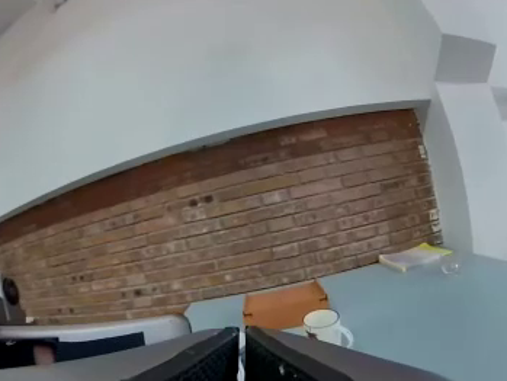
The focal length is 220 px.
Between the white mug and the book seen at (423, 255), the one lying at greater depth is the book.
